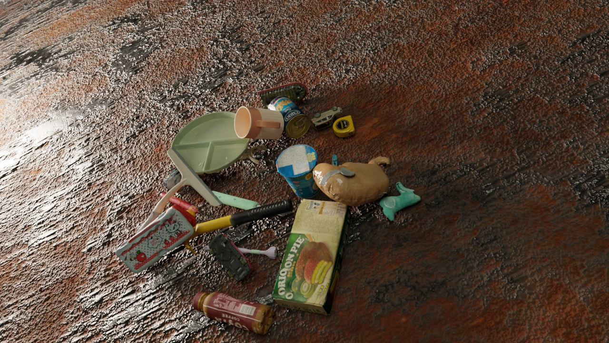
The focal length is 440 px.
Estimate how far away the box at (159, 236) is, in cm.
102.5
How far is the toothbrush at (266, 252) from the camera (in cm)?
102.1
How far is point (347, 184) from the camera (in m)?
0.94
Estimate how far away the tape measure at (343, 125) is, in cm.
115.2
